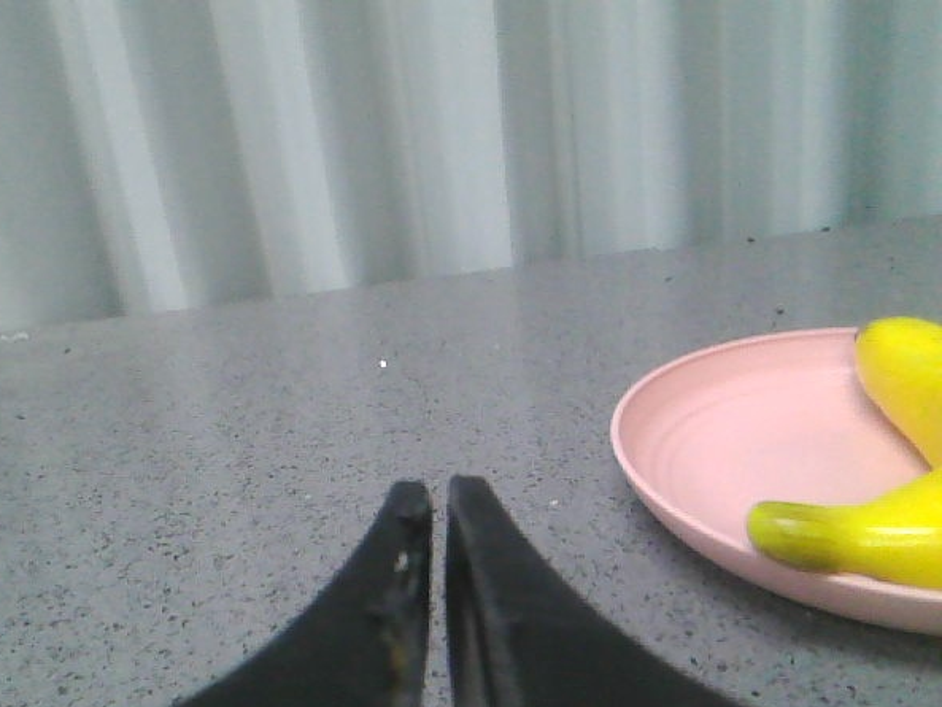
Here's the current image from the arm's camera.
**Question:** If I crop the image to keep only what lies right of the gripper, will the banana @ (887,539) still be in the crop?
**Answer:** yes

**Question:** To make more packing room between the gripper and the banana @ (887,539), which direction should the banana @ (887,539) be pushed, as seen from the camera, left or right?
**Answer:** right

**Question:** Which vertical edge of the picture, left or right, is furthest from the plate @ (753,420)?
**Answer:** left

